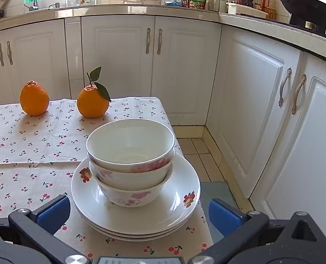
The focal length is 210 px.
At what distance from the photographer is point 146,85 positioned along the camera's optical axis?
1207mm

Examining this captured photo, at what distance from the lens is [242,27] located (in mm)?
813

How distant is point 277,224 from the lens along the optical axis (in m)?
0.082

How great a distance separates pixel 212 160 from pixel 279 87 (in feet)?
2.339

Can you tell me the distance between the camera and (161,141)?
0.929 feet

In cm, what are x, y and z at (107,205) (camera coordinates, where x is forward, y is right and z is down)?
(27.7, -7.5, 10.2)

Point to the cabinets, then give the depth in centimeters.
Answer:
[277, 112], 71.0 centimeters

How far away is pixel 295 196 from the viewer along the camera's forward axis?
61.5 cm

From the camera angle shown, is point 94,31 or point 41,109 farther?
point 94,31

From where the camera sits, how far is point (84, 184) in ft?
0.957

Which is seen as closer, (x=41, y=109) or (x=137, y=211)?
(x=137, y=211)

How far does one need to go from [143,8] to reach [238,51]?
0.503m

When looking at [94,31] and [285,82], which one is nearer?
[285,82]

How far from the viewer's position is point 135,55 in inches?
43.27

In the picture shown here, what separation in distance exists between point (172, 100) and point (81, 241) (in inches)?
43.88

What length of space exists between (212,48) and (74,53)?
754mm

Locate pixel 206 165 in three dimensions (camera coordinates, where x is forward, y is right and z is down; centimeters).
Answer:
(123.6, 25.4, 19.6)

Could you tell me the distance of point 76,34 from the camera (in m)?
0.968
